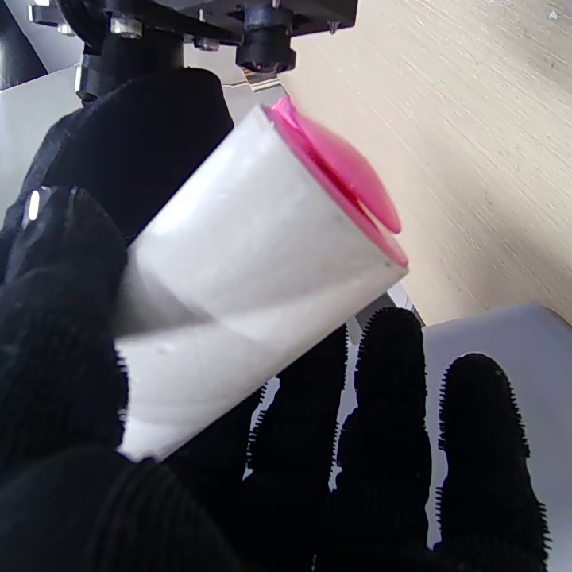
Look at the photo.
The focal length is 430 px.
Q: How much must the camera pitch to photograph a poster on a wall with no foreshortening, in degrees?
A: 5
